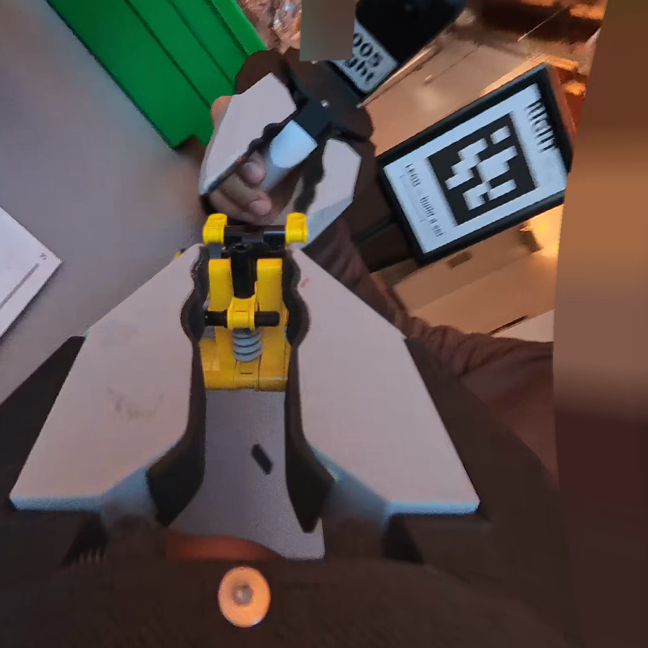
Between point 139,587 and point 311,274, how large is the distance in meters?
0.08

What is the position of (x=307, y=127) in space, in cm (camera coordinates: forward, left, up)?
(25.9, 1.2, 12.2)

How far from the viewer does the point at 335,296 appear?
10.9 cm

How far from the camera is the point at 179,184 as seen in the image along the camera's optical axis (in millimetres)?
342

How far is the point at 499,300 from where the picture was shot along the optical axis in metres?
5.06

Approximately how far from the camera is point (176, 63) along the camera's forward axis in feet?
1.03

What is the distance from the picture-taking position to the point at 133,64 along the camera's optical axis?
313 mm

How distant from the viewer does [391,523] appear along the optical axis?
0.07 m

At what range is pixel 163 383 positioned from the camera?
8.0 cm

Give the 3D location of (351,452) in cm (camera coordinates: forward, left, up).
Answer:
(7.4, -0.4, -2.0)

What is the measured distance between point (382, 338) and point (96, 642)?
7.1cm

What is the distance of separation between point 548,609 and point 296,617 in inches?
1.22

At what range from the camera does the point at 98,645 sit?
0.148ft

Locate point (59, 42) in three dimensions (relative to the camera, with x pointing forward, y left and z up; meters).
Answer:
(0.269, 0.189, 0.203)

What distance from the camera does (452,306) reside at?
5.25 m
